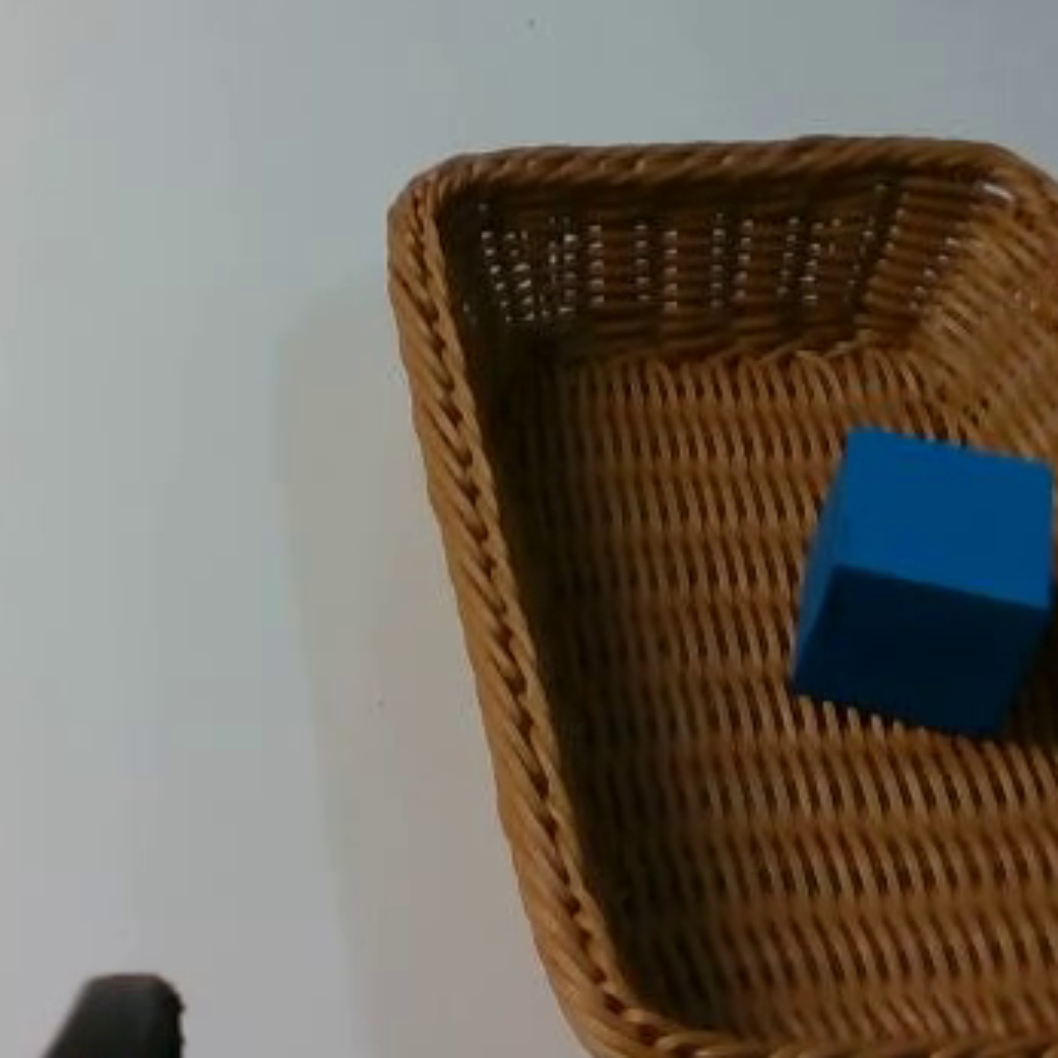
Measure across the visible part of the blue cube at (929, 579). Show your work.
Real size ≈ 6.8 cm
Edge pixels: (902, 716), (956, 447)
Apparent size = √((956 - 902)² + (716 - 447)²) = 274 px
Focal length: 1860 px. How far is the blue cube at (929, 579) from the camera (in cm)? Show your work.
Distance from the camera = focal length × real size / apparent size = 1860 × 6.8 / 274 = 46.2 cm
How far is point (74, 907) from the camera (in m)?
0.447
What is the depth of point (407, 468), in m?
0.547
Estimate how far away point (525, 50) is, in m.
0.693
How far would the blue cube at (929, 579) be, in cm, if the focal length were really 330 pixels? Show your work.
Distance from the camera = focal length × real size / apparent size = 330 × 6.8 / 274 = 8.2 cm
